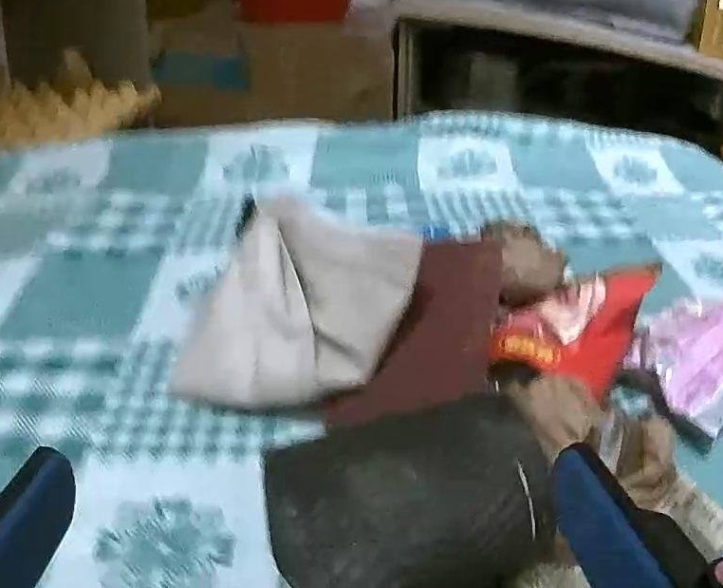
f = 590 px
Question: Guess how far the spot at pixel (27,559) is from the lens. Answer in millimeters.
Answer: 77 millimeters

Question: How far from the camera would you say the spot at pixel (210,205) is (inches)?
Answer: 14.9 inches

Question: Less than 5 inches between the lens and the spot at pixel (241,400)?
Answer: no

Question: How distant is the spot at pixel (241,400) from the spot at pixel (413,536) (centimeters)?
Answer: 11.2 centimeters

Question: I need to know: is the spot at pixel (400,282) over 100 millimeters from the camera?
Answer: yes

